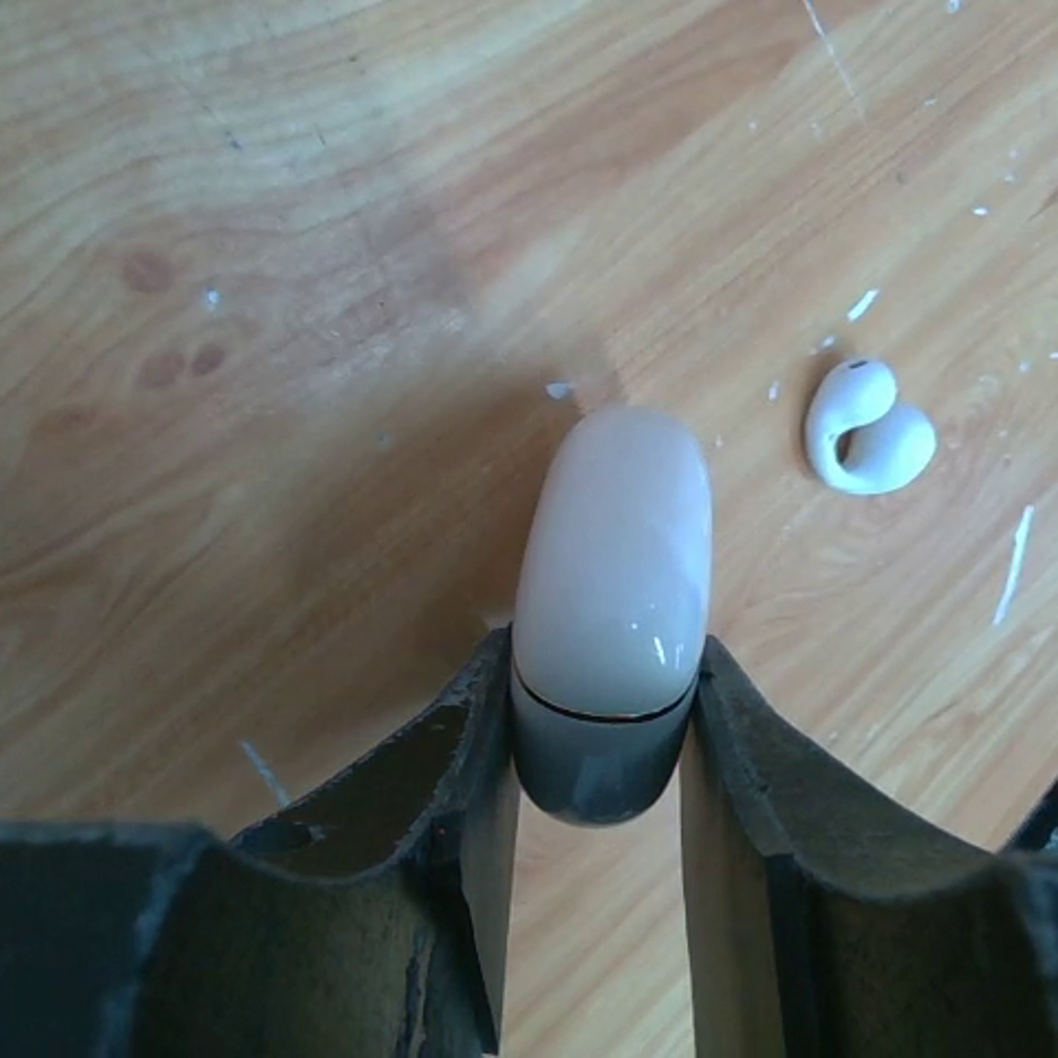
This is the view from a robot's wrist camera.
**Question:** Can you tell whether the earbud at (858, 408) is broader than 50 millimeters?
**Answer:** Nope

